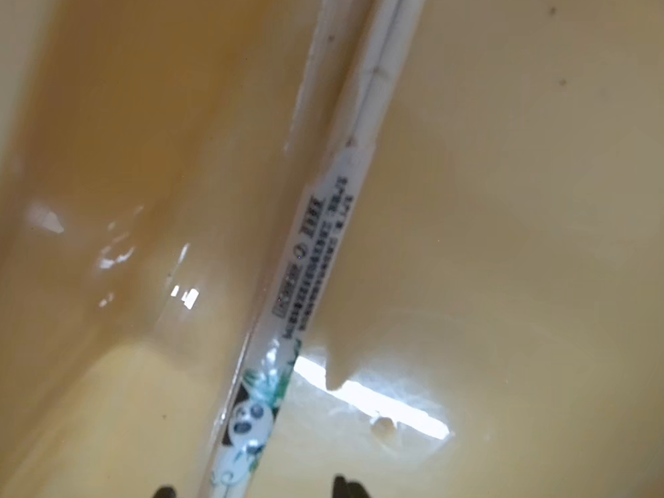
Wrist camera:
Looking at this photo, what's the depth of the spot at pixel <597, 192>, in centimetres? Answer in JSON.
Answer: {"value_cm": 10.5}
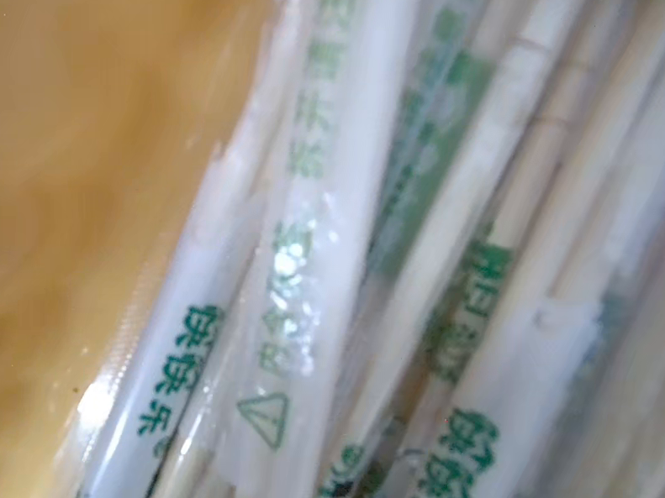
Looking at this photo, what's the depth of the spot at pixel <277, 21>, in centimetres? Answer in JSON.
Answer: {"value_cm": 7.6}
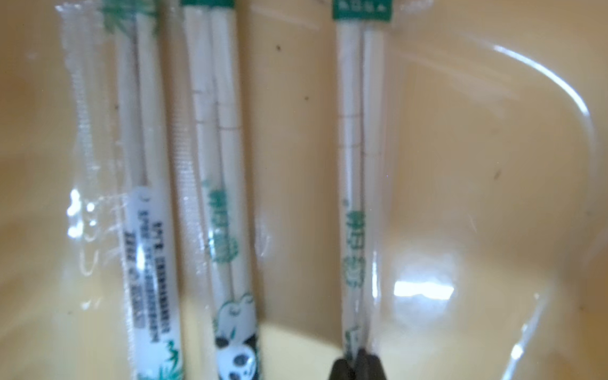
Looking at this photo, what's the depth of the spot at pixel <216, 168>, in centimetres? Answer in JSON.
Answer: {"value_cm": 9.7}
